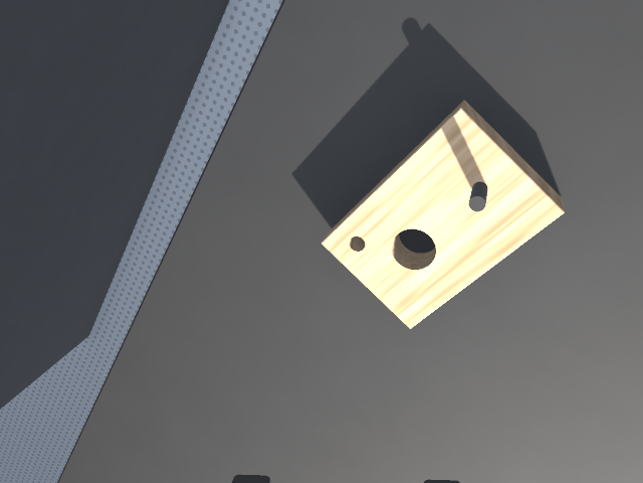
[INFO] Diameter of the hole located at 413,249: 29 mm
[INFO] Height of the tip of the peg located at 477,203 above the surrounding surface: 26 mm
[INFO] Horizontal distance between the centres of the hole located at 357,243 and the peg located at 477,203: 86 mm
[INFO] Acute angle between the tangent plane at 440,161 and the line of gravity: 90°
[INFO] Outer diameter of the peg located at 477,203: 9 mm
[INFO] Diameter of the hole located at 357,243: 11 mm
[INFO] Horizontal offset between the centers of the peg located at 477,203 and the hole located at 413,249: 58 mm
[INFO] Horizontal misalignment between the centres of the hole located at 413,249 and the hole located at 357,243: 37 mm
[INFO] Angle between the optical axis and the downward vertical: 30°
